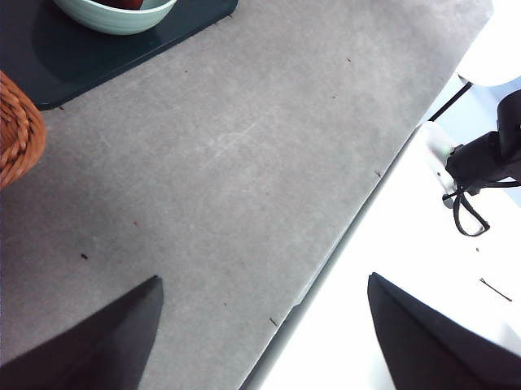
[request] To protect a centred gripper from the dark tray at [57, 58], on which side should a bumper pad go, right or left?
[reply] Left
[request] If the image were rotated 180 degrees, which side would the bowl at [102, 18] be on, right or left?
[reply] Right
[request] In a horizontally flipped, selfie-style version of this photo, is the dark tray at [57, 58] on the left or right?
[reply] Right
